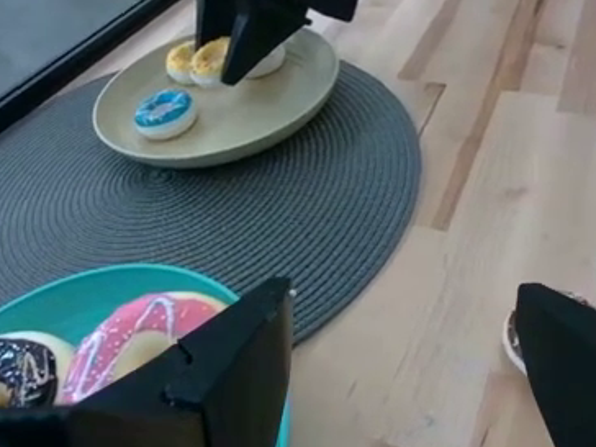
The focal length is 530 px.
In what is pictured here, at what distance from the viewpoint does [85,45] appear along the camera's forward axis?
0.58 m

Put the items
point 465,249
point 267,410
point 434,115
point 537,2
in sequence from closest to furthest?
point 267,410 → point 465,249 → point 434,115 → point 537,2

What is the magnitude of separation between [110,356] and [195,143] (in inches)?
8.39

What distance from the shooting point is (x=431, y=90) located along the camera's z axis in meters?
0.41

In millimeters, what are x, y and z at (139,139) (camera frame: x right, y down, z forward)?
(-121, -65, 428)

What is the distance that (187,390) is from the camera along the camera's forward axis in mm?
64

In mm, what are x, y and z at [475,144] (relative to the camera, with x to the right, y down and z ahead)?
(124, -55, 357)

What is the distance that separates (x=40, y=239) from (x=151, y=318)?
0.17 metres

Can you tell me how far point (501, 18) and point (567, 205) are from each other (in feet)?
0.82

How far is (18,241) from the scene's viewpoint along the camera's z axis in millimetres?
379

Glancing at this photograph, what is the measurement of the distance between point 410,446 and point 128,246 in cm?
21.6

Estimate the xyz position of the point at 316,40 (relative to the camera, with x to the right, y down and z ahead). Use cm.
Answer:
(1.7, -15.9, 45.8)

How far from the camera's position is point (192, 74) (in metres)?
0.45

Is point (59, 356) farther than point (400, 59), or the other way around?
point (400, 59)

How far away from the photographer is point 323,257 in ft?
1.02

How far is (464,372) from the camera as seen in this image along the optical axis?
0.24 meters

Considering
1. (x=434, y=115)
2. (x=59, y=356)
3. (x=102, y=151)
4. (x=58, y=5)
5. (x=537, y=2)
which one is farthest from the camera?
(x=58, y=5)

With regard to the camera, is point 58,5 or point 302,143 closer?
point 302,143

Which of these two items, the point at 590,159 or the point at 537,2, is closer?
the point at 590,159

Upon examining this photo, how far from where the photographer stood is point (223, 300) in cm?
27.1

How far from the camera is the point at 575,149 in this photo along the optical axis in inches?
13.10

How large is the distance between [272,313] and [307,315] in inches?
7.98
